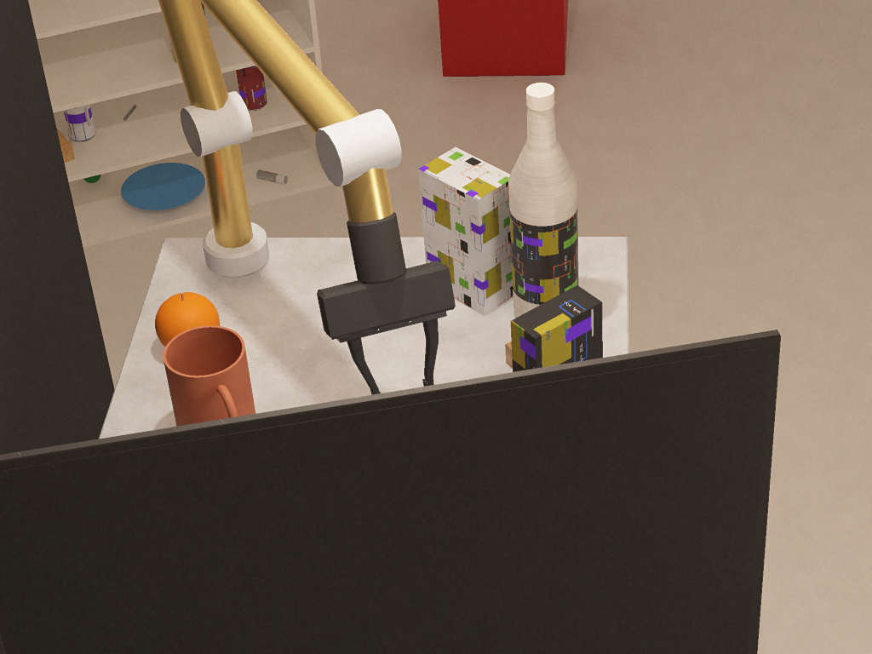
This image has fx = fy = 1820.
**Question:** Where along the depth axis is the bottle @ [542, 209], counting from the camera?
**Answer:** 6.6 feet

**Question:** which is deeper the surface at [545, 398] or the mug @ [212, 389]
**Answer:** the mug @ [212, 389]

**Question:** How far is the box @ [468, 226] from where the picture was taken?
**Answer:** 6.8 feet

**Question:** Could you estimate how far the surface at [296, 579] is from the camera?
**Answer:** 4.6 feet

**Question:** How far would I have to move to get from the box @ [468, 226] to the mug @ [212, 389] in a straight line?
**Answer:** 1.2 feet

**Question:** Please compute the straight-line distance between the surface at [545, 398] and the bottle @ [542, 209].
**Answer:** 2.3 feet

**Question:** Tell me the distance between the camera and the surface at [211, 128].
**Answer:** 6.9 feet

